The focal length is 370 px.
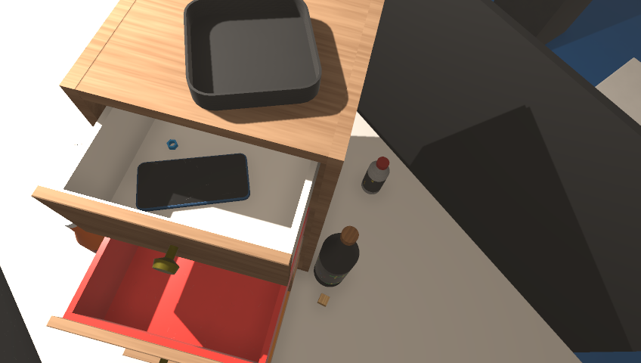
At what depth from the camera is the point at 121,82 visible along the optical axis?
40.7cm

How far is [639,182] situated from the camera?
669 mm

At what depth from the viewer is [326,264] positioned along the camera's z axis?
2.391 feet

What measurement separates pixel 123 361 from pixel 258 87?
0.697 meters

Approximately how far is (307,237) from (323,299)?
0.577 feet

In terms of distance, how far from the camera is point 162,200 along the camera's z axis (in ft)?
1.594

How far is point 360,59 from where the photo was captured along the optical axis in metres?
0.453

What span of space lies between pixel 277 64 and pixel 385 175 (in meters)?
0.540

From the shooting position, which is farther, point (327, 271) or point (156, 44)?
point (327, 271)

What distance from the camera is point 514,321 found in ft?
2.947

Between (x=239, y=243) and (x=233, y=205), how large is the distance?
0.144 metres

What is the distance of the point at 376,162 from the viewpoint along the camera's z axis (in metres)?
0.906

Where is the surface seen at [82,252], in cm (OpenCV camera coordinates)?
(-55.2, 16.6, 87.0)

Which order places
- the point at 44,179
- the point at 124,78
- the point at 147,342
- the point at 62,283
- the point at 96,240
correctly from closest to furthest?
the point at 124,78 → the point at 147,342 → the point at 96,240 → the point at 62,283 → the point at 44,179

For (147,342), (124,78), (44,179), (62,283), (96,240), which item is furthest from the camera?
(44,179)

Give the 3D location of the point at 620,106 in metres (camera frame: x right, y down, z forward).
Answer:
(1.097, -0.275, 1.371)

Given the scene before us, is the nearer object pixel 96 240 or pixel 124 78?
pixel 124 78

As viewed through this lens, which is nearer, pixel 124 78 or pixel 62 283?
pixel 124 78

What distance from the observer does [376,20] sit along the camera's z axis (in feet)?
1.589

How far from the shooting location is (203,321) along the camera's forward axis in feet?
1.846

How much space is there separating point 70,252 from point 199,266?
0.473 metres

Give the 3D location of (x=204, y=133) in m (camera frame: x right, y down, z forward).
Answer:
(-0.168, -0.070, 0.543)

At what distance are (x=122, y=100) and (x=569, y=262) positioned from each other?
99.2cm
